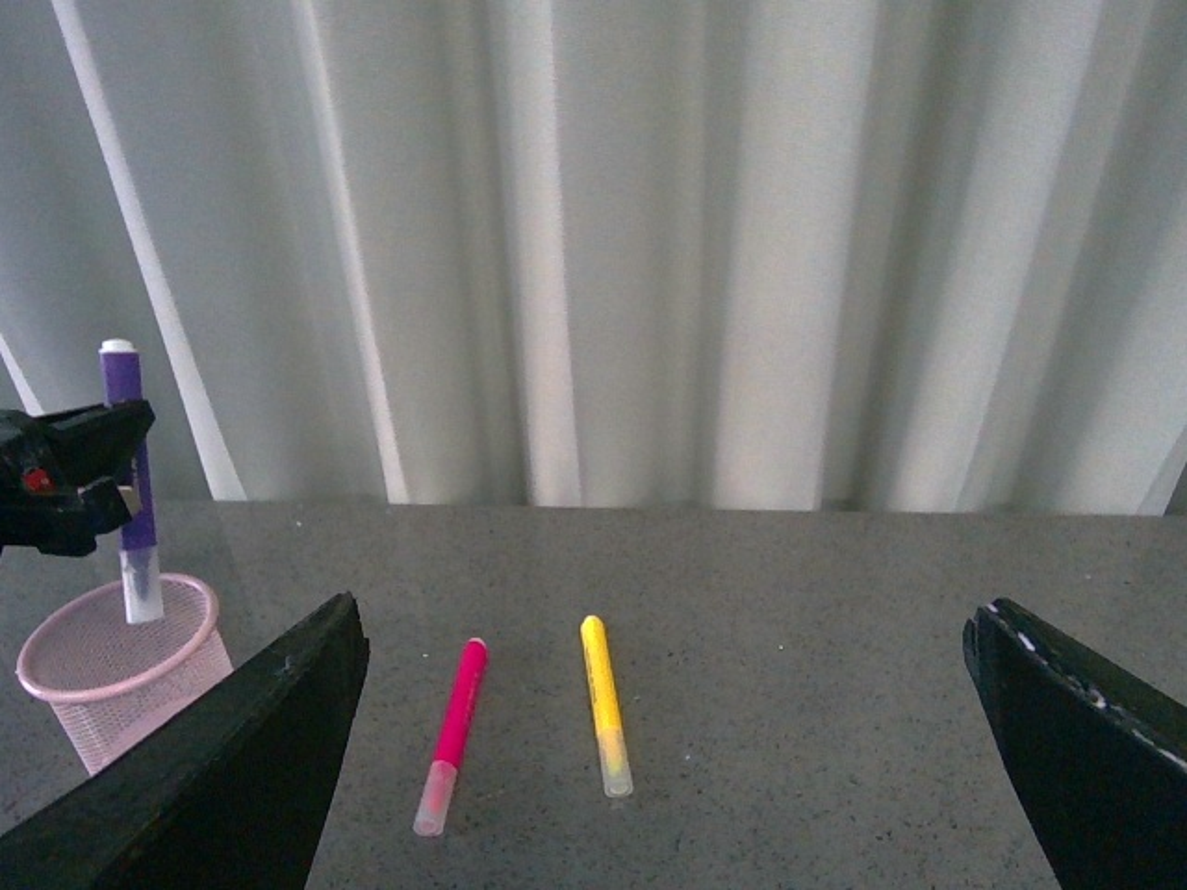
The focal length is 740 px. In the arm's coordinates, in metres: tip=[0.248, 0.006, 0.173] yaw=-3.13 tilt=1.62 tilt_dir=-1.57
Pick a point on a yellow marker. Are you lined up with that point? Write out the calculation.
Yellow marker: pixel (607, 705)
Where the gripper would land if it went straight down: below the picture
Offset right in the picture ~ -0.006 m
Offset up in the picture ~ 0.245 m
Picture right, in the arm's axes = (cos(yaw), sin(yaw)) = (cos(-3.13), sin(-3.13)) = (-1.000, -0.012)
Picture up, in the arm's axes = (-sin(yaw), cos(yaw)) = (0.012, -1.000)
Move = offset right * picture right + offset up * picture up = -0.006 * (-1.000, -0.012) + 0.245 * (0.012, -1.000) = (0.009, -0.245) m
Target = tip + move = (0.248, 0.006) + (0.009, -0.245) = (0.257, -0.239) m
Length of the move = sqrt(0.009**2 + (-0.245)**2) = 0.245 m
Lined up (within 0.02 m)? 0.245 >= 0.02, so no
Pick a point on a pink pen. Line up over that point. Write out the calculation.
Pink pen: pixel (449, 733)
Where the gripper would land if it went straight down: below the picture
Offset right in the picture ~ -0.098 m
Offset up in the picture ~ 0.227 m
Picture right, in the arm's axes = (cos(yaw), sin(yaw)) = (cos(-3.13), sin(-3.13)) = (-1.000, -0.012)
Picture up, in the arm's axes = (-sin(yaw), cos(yaw)) = (0.012, -1.000)
Move = offset right * picture right + offset up * picture up = -0.098 * (-1.000, -0.012) + 0.227 * (0.012, -1.000) = (0.101, -0.226) m
Target = tip + move = (0.248, 0.006) + (0.101, -0.226) = (0.349, -0.220) m
Length of the move = sqrt(0.101**2 + (-0.226)**2) = 0.248 m
Lined up to begin with (within 0.02 m)? 0.248 >= 0.02, so no
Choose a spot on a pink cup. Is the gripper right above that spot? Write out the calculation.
Pink cup: pixel (102, 712)
Where the gripper would land if it went straight down: below the picture
Offset right in the picture ~ -0.233 m
Offset up in the picture ~ 0.161 m
Picture right, in the arm's axes = (cos(yaw), sin(yaw)) = (cos(-3.13), sin(-3.13)) = (-1.000, -0.012)
Picture up, in the arm's axes = (-sin(yaw), cos(yaw)) = (0.012, -1.000)
Move = offset right * picture right + offset up * picture up = -0.233 * (-1.000, -0.012) + 0.161 * (0.012, -1.000) = (0.235, -0.158) m
Target = tip + move = (0.248, 0.006) + (0.235, -0.158) = (0.483, -0.152) m
Length of the move = sqrt(0.235**2 + (-0.158)**2) = 0.283 m
Lined up (within 0.02 m)? 0.283 >= 0.02, so no
